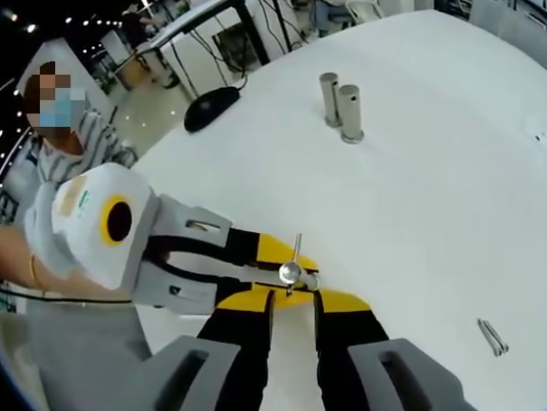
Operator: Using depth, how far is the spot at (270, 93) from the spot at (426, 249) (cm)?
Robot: About 30.7cm
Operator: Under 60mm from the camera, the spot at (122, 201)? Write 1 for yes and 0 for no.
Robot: 0
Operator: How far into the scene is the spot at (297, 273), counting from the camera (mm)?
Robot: About 118mm
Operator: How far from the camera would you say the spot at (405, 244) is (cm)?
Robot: About 15.6cm
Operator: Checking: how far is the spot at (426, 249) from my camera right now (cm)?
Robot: About 14.6cm
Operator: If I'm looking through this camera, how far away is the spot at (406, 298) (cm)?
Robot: About 13.7cm
